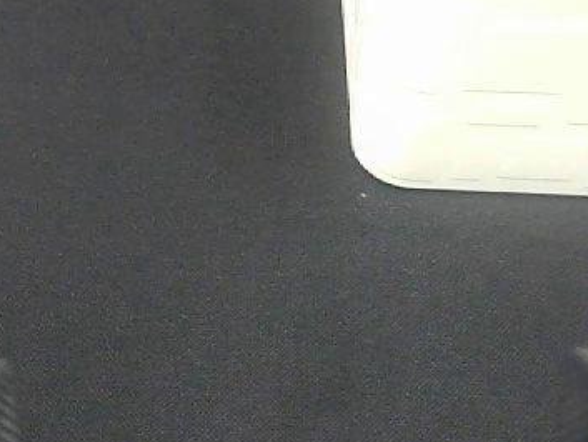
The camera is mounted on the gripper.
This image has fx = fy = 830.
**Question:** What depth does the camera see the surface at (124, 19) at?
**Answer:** The depth is 0.532 metres.

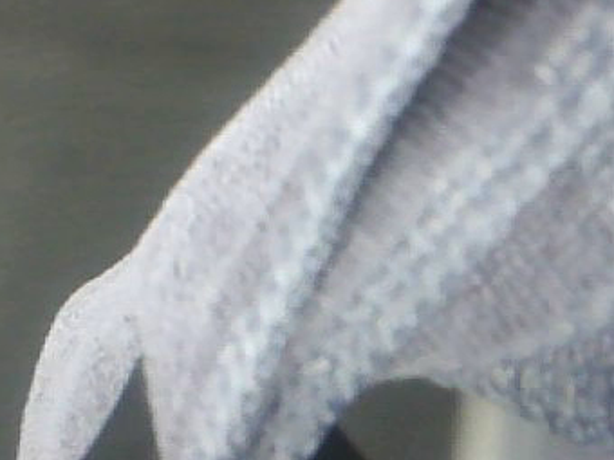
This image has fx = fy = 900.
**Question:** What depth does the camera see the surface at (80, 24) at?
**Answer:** The depth is 0.513 metres.

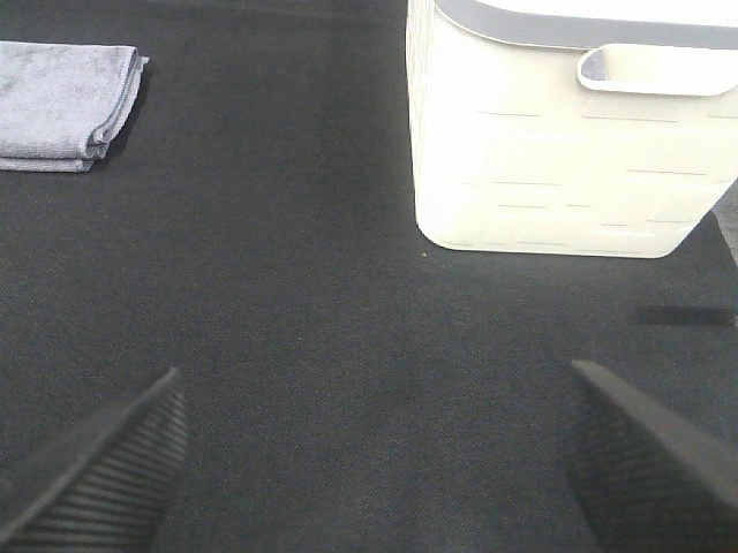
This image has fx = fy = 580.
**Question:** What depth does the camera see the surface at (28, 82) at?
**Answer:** The depth is 0.533 metres.

